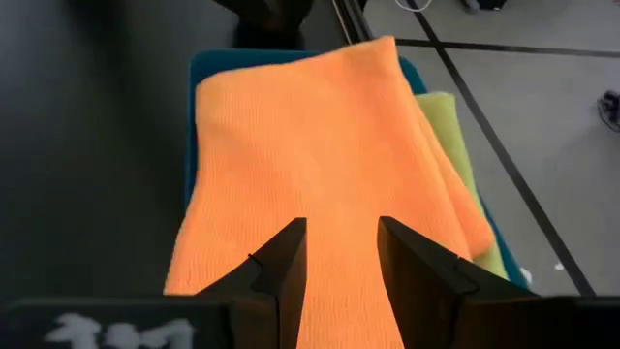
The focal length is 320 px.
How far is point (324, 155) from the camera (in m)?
0.188
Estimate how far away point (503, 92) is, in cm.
185.3
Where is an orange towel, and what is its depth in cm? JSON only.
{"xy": [320, 149], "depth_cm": 19.1}
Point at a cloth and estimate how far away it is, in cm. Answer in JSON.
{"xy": [438, 103], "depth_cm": 22.4}
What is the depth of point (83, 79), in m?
0.288
